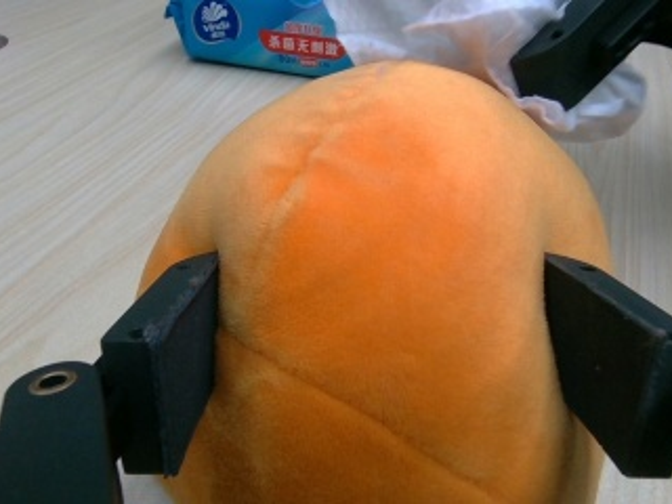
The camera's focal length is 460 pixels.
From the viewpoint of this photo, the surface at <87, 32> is 36.8 cm away.
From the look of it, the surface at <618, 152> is 26.6 cm from the camera.
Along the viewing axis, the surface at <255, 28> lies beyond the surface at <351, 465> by 22.5 cm.
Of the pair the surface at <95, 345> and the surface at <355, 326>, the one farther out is the surface at <95, 345>.
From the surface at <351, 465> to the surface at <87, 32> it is 41.8 cm.
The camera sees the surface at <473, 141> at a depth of 8.2 cm.
